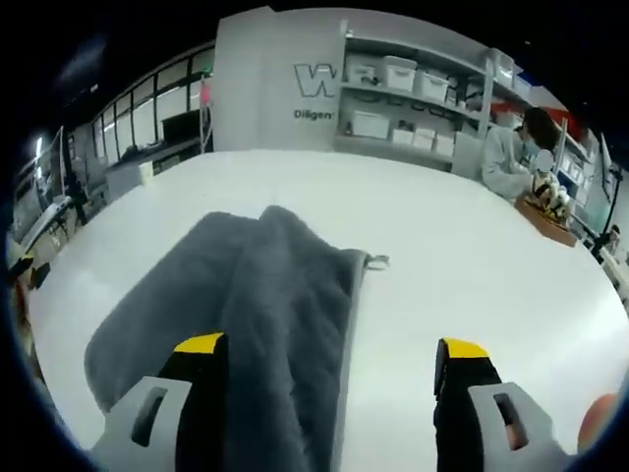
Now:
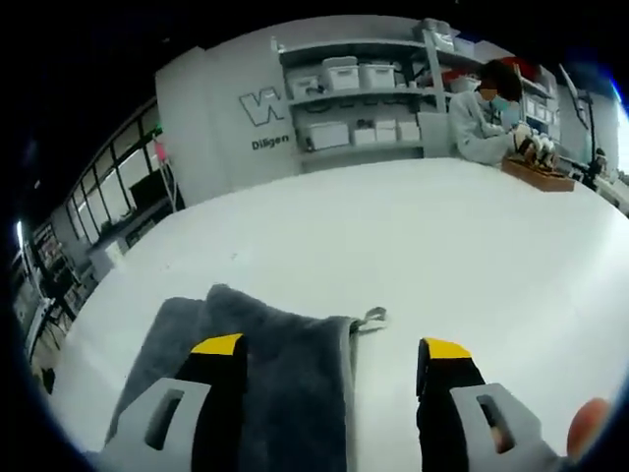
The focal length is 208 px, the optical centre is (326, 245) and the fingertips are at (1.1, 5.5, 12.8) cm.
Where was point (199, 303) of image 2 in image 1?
[243, 220]
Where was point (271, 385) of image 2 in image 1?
[301, 286]
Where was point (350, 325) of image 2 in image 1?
[364, 258]
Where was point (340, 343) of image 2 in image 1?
[356, 268]
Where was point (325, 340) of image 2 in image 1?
[345, 262]
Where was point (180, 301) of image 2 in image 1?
[223, 216]
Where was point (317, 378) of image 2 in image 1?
[336, 284]
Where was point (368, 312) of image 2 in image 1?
[377, 255]
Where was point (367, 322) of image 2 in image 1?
[375, 260]
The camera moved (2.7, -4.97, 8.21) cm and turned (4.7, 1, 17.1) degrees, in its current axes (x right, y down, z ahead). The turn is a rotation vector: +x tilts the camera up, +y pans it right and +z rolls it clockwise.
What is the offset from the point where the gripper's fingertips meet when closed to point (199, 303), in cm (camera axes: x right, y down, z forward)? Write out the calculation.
Match in image 1: (243, 220)
Lens distortion: too large to triangulate
Depth ≈ 23.5 cm
Right of the camera ≈ -17.3 cm
Down from the camera ≈ 7.8 cm
From the fingertips = (right, down, depth) − fingertips = (-17.3, 7.8, 23.5) − (1.1, 5.5, 12.8) = (-18.4, 2.3, 10.7) cm
Would the fingertips close on that exact spot? no
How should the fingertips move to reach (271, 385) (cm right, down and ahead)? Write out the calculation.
Match in image 1: (301, 286)
Lens distortion: too large to triangulate
Depth ≈ 14.0 cm
Right of the camera ≈ -4.6 cm
Down from the camera ≈ 11.7 cm
From the fingertips = (right, down, depth) − fingertips = (-4.6, 11.7, 14.0) − (1.1, 5.5, 12.8) = (-5.7, 6.2, 1.2) cm
Would the fingertips close on that exact spot? no
